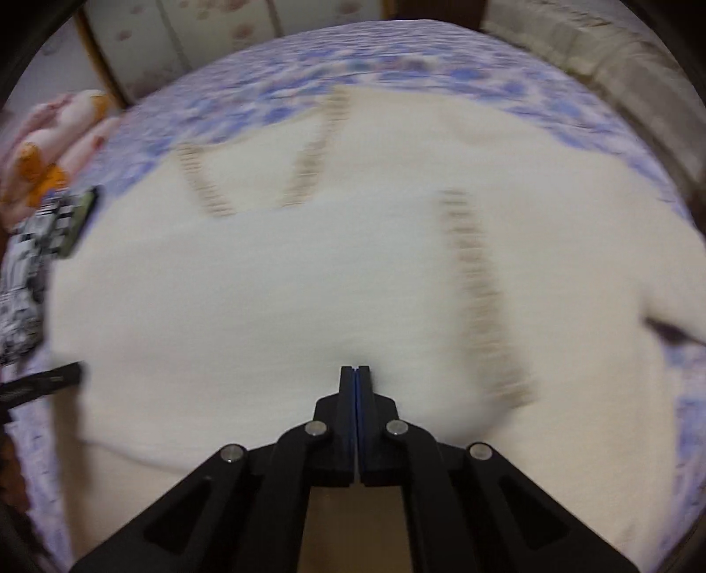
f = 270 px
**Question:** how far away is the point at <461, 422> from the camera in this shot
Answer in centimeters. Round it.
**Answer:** approximately 11 cm

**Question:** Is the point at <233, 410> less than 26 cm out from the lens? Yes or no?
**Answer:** yes

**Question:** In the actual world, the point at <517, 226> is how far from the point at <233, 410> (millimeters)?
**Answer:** approximately 201 mm

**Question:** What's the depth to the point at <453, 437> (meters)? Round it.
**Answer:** approximately 0.11 m

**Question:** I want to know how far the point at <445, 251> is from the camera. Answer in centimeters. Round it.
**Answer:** approximately 15 cm

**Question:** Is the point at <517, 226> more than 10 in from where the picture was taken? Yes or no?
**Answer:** no

